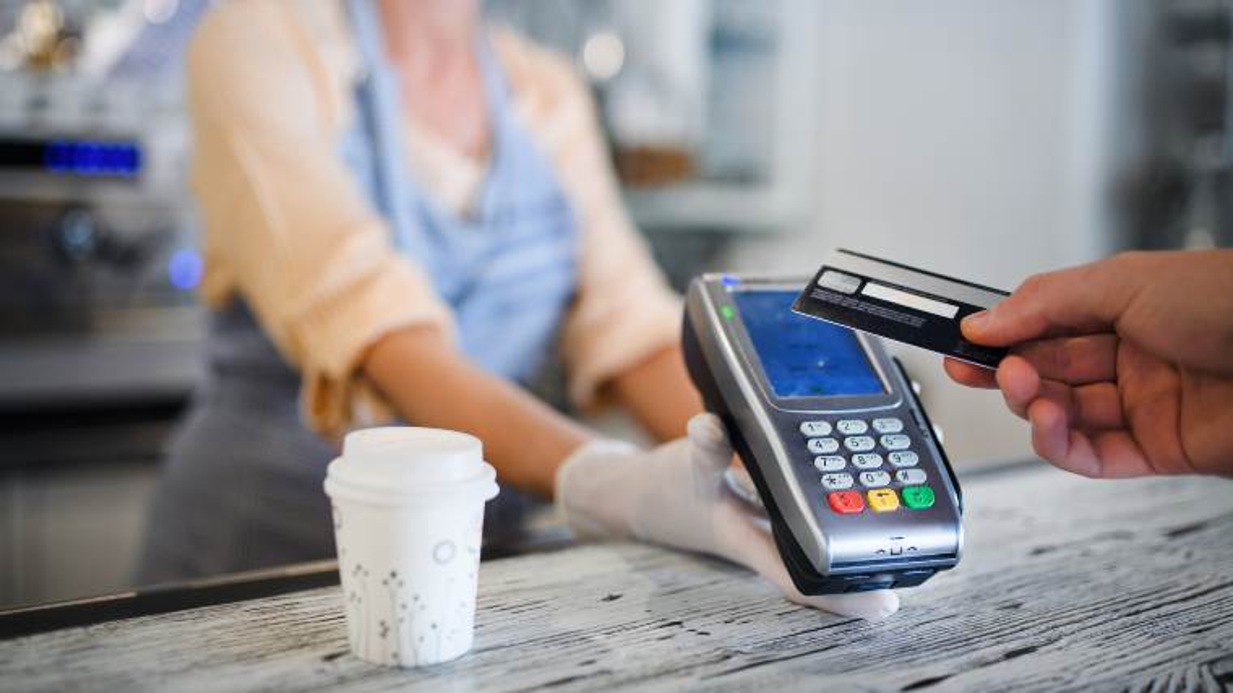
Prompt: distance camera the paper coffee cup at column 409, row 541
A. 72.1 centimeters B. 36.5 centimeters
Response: A

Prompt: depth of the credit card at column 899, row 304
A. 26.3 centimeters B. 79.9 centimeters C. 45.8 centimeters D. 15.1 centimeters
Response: B

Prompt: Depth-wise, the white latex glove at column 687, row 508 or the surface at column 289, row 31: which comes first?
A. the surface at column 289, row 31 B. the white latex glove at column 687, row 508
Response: B

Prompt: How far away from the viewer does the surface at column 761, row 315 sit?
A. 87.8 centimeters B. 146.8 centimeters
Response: A

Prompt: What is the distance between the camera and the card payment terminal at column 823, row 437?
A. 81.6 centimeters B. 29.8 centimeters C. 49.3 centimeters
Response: A

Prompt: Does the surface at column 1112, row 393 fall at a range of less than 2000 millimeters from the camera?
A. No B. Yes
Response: B

